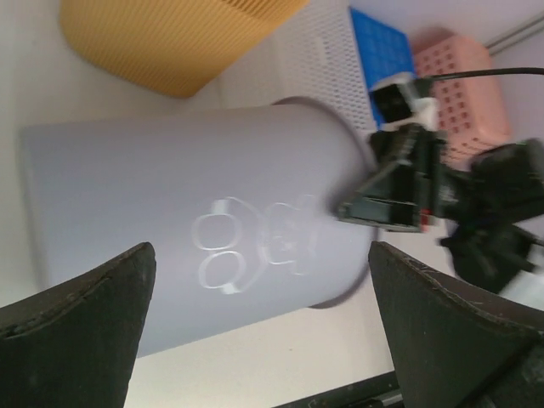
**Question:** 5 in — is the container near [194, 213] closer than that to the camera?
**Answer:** no

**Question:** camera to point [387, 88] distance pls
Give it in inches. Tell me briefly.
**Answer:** Estimated at 14.3 in.

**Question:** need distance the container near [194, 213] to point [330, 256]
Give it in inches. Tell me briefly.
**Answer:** About 5.0 in.

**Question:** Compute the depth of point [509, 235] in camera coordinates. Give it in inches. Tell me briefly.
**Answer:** 14.9 in.

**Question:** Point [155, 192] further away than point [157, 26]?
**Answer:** no

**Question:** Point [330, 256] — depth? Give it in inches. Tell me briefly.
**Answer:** Somewhere near 12.4 in.

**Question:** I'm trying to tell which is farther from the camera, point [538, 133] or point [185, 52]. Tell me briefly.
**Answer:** Point [538, 133] is more distant.

